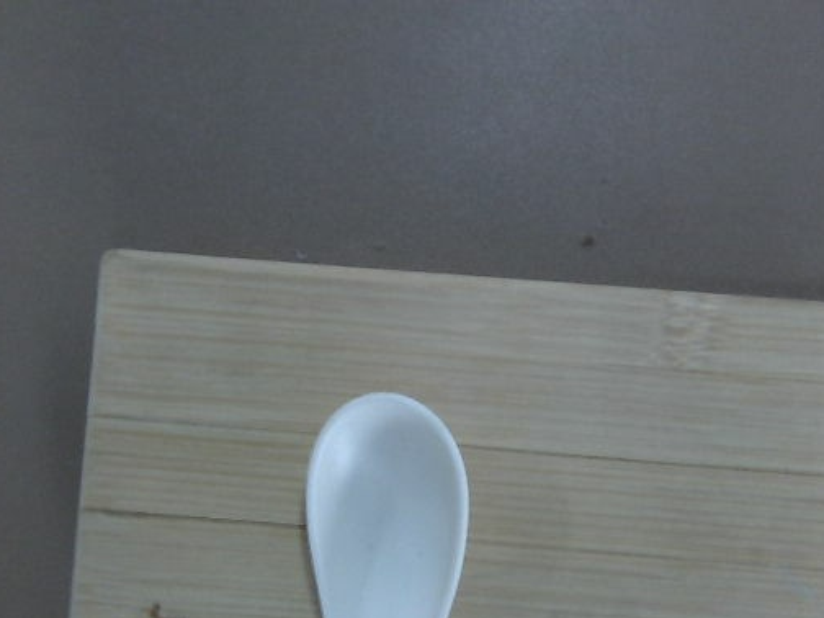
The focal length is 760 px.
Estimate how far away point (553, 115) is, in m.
0.200
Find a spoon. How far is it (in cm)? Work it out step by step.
Location: (386, 499)
Edges: (319, 588), (455, 588)
Size in pixels = 455 - 319 = 136 px
Actual size ≈ 3.2 cm
Depth = focal length · actual size / size in pixels = 760 · 3.2 / 136 = 17.9 cm
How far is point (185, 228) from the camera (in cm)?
19.9
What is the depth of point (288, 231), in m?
0.199
